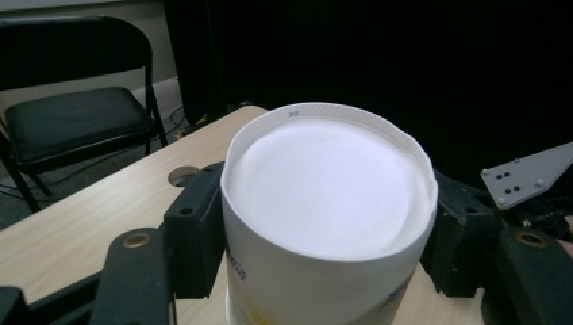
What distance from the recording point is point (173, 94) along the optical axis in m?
1.765

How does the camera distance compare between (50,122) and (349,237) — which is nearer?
(349,237)

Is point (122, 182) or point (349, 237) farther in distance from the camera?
point (122, 182)

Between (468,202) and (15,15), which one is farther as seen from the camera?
(15,15)

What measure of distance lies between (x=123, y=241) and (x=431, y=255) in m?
0.079

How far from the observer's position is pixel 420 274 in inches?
13.40

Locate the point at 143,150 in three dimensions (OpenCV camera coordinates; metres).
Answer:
(-0.751, -0.062, 1.536)

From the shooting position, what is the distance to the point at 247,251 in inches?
2.77

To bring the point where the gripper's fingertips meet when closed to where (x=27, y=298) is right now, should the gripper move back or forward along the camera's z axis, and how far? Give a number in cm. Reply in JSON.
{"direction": "forward", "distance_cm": 17.1}

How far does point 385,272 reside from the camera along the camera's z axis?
0.065 metres

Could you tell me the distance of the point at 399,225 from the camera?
73 millimetres

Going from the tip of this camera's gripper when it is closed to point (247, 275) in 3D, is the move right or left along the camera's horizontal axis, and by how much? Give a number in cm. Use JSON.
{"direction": "left", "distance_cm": 1.9}

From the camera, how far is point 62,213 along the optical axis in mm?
370

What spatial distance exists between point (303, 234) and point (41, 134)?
110.8cm

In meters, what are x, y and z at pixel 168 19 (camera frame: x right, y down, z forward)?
(-0.543, -0.655, 1.336)

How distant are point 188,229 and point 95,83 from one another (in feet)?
5.086

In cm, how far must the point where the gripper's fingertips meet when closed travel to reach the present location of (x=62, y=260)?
34.2

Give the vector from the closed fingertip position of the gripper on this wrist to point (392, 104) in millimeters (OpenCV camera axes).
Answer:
(337, -197, 846)

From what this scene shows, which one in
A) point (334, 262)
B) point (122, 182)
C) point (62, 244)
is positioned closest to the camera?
point (334, 262)

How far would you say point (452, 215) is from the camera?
73mm

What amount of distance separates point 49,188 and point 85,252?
1.229m

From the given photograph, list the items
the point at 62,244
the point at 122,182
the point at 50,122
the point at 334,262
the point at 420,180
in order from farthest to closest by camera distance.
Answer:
1. the point at 50,122
2. the point at 122,182
3. the point at 62,244
4. the point at 420,180
5. the point at 334,262

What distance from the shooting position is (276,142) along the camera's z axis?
0.093 metres

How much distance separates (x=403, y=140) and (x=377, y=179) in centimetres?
1.8

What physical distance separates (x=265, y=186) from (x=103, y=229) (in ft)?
1.170

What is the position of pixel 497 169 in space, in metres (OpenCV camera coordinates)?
(0.213, 0.007, 0.293)

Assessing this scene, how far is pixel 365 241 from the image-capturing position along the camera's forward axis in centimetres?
7.0
